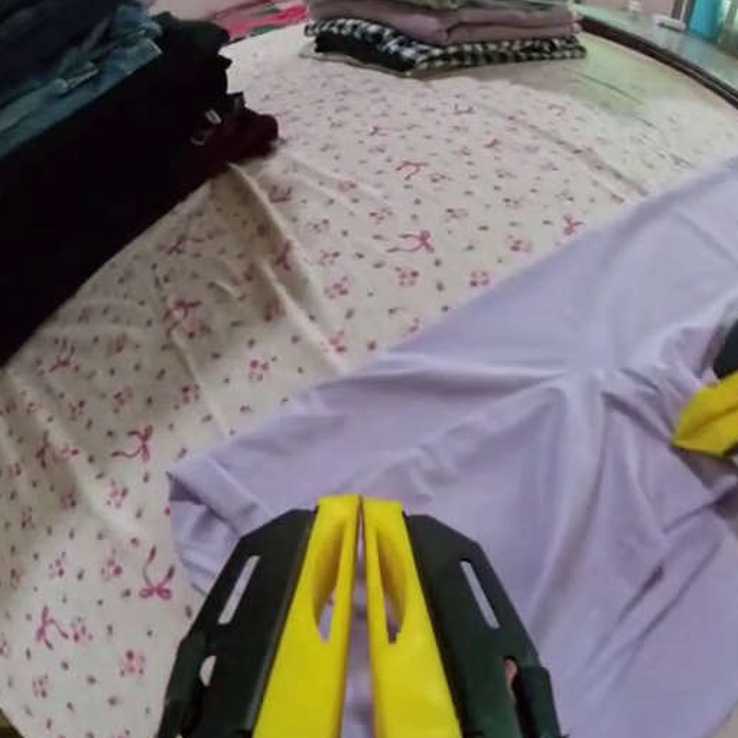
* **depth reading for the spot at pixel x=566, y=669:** 14.5cm
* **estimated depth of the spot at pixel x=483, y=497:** 19.6cm
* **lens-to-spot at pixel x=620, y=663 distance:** 14.2cm
